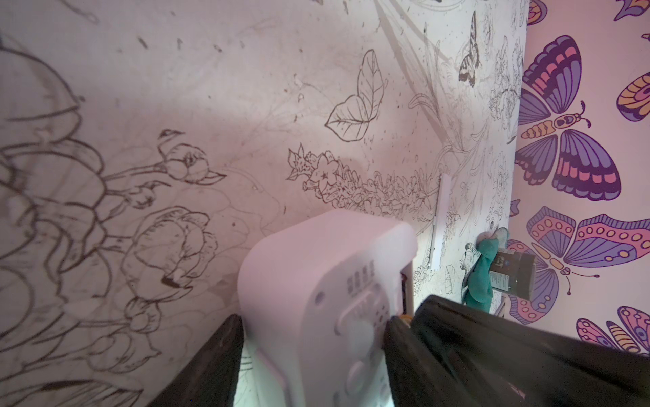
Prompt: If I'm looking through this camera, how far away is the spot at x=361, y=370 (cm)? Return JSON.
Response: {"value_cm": 9}

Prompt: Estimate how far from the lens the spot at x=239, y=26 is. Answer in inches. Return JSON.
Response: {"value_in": 4}

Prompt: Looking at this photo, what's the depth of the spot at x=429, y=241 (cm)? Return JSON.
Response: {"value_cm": 24}

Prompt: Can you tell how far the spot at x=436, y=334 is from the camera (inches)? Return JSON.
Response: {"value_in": 4}

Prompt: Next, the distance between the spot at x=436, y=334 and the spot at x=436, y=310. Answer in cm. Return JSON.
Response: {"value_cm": 1}

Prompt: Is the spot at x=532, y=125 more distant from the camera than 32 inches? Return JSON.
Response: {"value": false}

